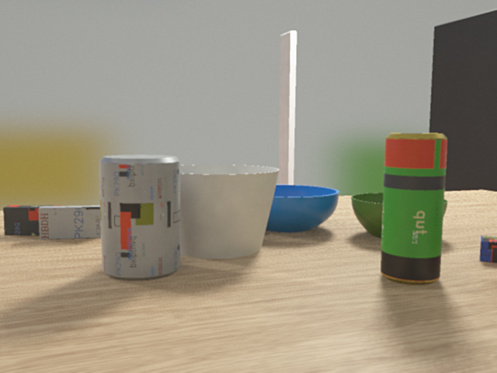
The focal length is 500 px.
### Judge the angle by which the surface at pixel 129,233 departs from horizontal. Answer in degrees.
90 deg

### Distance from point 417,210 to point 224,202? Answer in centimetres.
18.8 cm

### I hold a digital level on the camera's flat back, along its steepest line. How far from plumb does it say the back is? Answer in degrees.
6 deg

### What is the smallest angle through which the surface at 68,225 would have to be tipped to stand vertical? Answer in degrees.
0 deg

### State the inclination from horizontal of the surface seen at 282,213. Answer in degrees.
69 deg

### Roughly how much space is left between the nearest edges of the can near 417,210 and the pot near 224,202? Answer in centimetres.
12.2 cm

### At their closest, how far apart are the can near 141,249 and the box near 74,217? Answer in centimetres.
12.7 cm

